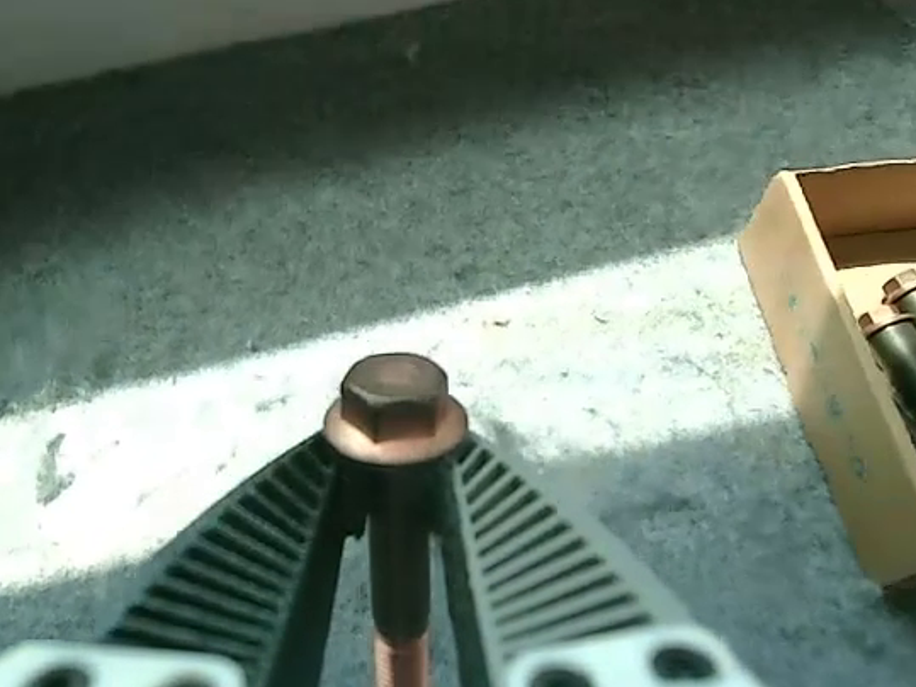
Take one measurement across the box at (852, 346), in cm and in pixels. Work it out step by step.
True span ~ 14.4 cm
Edge pixels: (852, 165), (852, 541)
Span in pixels = 541 - 165 = 376 px
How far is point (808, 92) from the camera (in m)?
0.393
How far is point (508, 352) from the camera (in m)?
0.322
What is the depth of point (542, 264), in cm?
34.4
